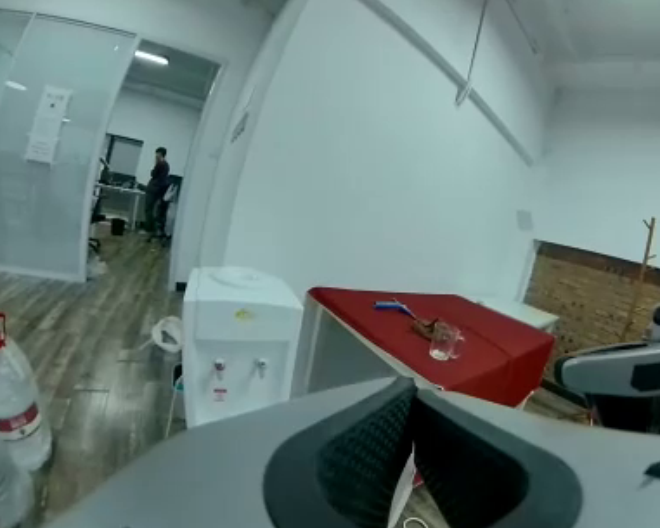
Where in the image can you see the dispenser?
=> 238,341
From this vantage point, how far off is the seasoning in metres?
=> Not in this picture.
